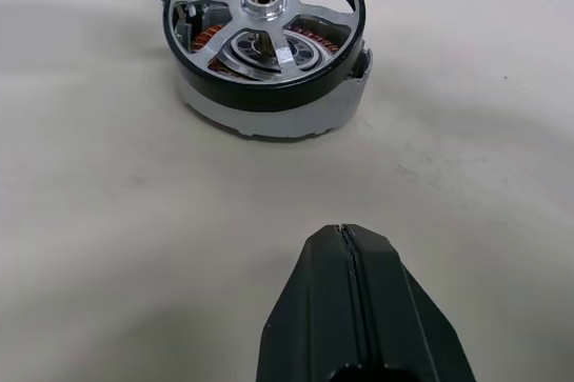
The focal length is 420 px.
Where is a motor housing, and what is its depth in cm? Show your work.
Position in the image: (269, 106)
Edges: (167, 44), (364, 44)
Apparent size = 364 − 167 = 197 px
Actual size ≈ 8.6 cm
Distance = focal length × actual size ÷ apparent size = 420 × 8.6 ÷ 197 = 18.3 cm
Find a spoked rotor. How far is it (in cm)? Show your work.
Position in the image: (264, 13)
Edges: (167, 44), (364, 44)
Apparent size = 364 − 167 = 197 px
Actual size ≈ 8.6 cm
Distance = focal length × actual size ÷ apparent size = 420 × 8.6 ÷ 197 = 18.3 cm
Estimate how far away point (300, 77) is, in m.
0.17
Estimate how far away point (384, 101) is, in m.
0.23
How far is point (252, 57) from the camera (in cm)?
17.9
